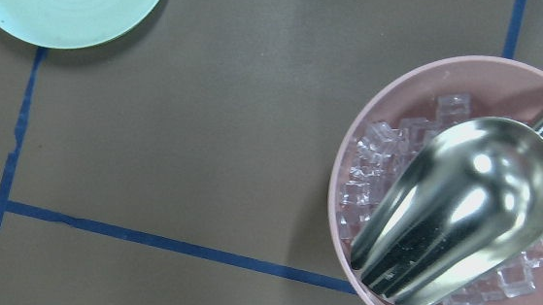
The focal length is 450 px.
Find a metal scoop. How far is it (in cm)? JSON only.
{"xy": [461, 212], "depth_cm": 30.4}
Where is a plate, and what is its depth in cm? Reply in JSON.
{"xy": [60, 14], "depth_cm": 39.5}
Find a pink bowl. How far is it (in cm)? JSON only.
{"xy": [505, 86], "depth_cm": 32.7}
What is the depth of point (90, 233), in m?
0.391
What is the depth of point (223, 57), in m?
0.397
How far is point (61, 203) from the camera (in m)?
0.392
